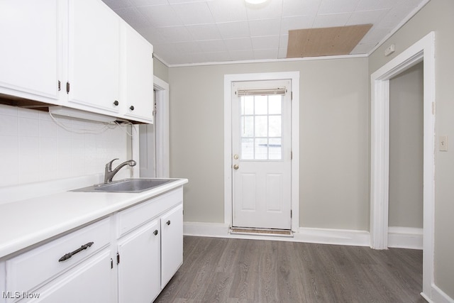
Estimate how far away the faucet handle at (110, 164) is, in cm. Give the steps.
Endpoints: (116, 157), (108, 171)
Actual span: about 13.2 cm
Span in pixels = sqrt((116 - 108)^2 + (171 - 157)^2) = 16 px
Focal length: about 220 px
Depth = focal length * actual span / span in pixels = 220 * 13.2 / 16 = 181.5 cm
